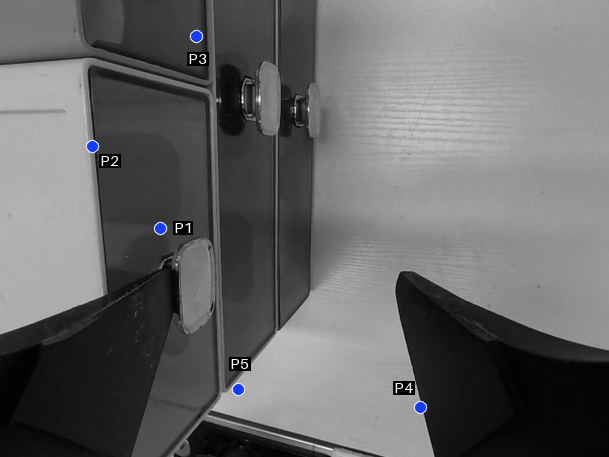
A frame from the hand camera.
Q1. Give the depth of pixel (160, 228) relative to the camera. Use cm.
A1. Relative to the camera, pixel (160, 228) sits at a depth of 14.7 centimeters.

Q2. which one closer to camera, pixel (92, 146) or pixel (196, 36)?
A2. In this photo, of pixel (92, 146) and pixel (196, 36), the one closer to the camera is pixel (92, 146).

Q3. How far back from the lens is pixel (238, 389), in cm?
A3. The z-distance from the camera to pixel (238, 389) is 41.0 centimeters.

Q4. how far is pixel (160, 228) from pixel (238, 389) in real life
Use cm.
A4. The Euclidean distance from pixel (238, 389) to pixel (160, 228) measures 31.5 centimeters.

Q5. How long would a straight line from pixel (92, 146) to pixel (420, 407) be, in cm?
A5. The distance of pixel (92, 146) from pixel (420, 407) is about 34.5 centimeters.

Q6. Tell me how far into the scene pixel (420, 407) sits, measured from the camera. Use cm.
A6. Pixel (420, 407) has a depth from the camera of 34.3 centimeters.

